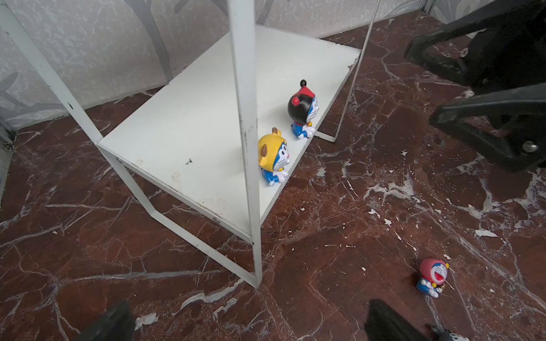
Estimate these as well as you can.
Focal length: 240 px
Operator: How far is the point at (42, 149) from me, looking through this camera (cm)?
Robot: 45.0 cm
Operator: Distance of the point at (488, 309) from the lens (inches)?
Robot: 12.6 in
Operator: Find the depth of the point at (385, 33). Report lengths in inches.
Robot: 27.6 in
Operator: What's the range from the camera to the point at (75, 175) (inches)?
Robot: 16.4 in
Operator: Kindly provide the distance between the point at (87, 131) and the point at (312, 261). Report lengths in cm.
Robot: 31.5 cm
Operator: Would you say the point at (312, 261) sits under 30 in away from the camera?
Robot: yes
